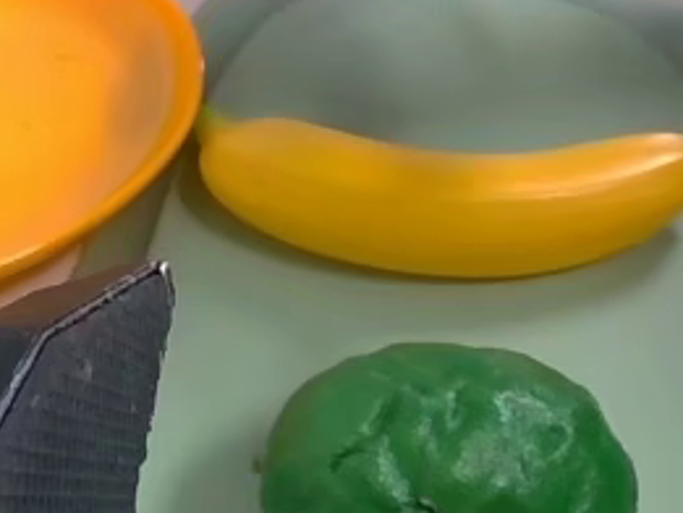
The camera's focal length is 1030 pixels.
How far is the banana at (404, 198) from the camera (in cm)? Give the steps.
True size ≈ 13.1 cm
Edges: (210, 190), (680, 211)
Size in the image = sqrt((680 - 210)^2 + (211 - 190)^2) = 470 px
Distance from the camera = focal length * true size / size in the image = 1030 * 13.1 / 470 = 28.7 cm
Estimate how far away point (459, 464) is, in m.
0.17
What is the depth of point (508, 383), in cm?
18.6
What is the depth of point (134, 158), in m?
0.29
